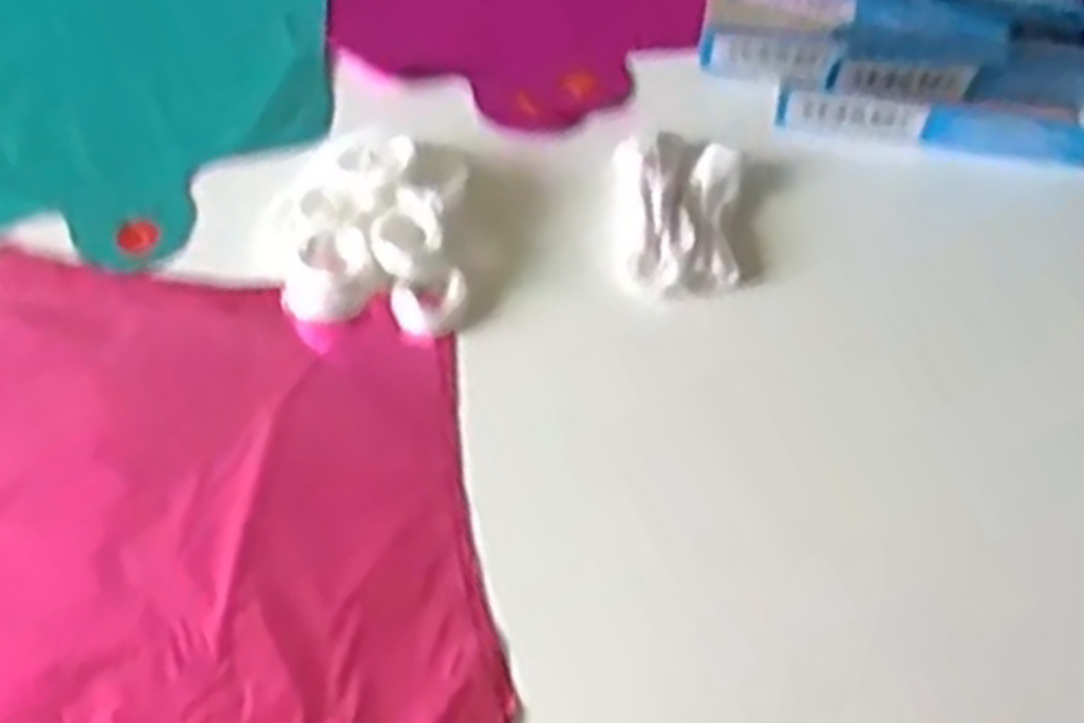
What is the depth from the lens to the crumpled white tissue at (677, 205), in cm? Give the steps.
Edge pixels: (671, 132), (671, 298)
Actual span across the view ~ 6.0 cm
Apparent span = 298 - 132 = 166 px
Focal length ~ 1370 px
Distance from the camera = focal length * actual span / apparent span = 1370 * 6.0 / 166 = 49.5 cm
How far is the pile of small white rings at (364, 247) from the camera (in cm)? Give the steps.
Edge pixels: (409, 137), (410, 338)
Actual span across the view ~ 7.0 cm
Apparent span = sqrt((410 - 409)**2 + (338 - 137)**2) = 201 px
Distance from the camera = focal length * actual span / apparent span = 1370 * 7.0 / 201 = 47.7 cm
